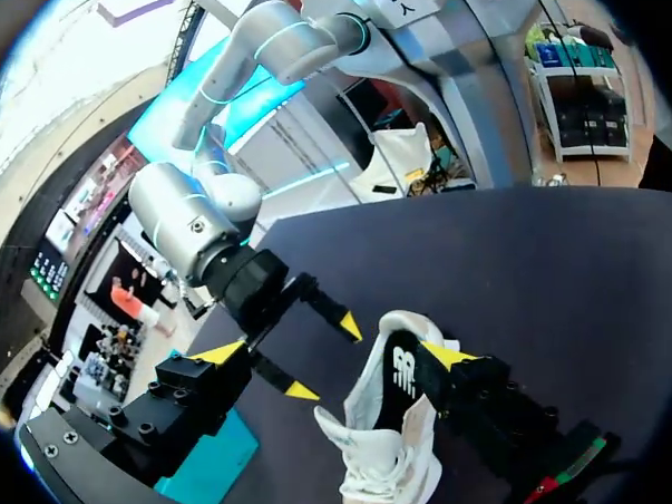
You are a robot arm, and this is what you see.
Q: Find the real distance, not the image one, between the spot at (466, 207) and the spot at (291, 89). In centimetres, please. No need to be exact. Just the number.
A: 129
Q: Give me the direct distance from the spot at (357, 131) to the spot at (310, 182). In centimetres, please. No need to be exact. Just the number.
A: 219
Q: Check whether the distance from the camera to the spot at (310, 182) exceeds 700cm.
A: no
Q: How far into the scene is the spot at (357, 131), counting from the camera, in centimetres? No need to be exact. Just the number.
A: 184
Q: How far away does the spot at (466, 207) sit from the point where this was shot, in centimetres? No need to be exact. Just the number.
A: 42
Q: Tell me the distance from the viewpoint to the spot at (505, 147). In centimetres, please. No need to be exact. Just the number.
A: 52
